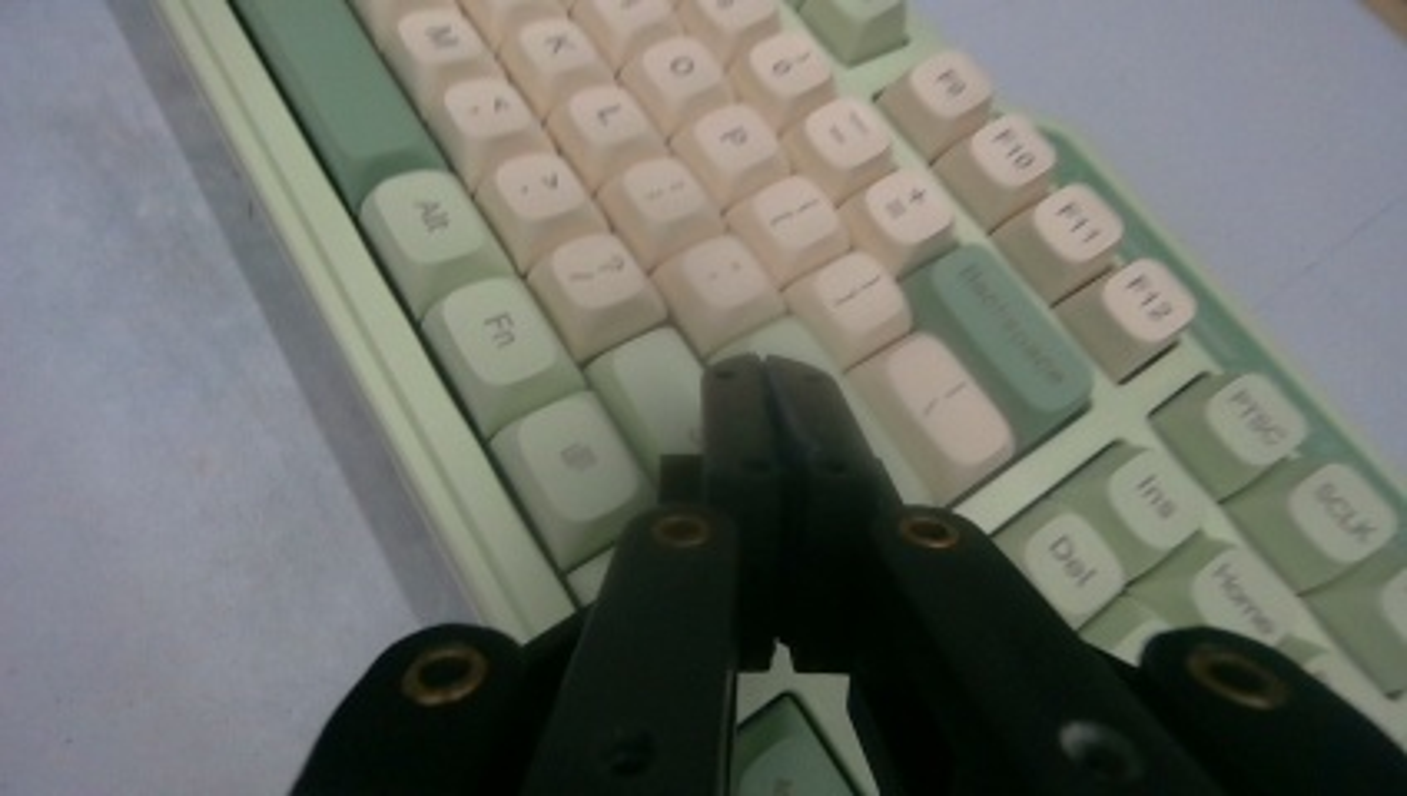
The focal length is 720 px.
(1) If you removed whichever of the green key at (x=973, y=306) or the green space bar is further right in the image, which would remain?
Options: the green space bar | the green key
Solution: the green space bar
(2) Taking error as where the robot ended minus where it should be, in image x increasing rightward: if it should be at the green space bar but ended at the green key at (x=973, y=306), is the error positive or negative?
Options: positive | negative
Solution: positive
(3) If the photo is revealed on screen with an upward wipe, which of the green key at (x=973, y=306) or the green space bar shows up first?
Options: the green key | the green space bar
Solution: the green key
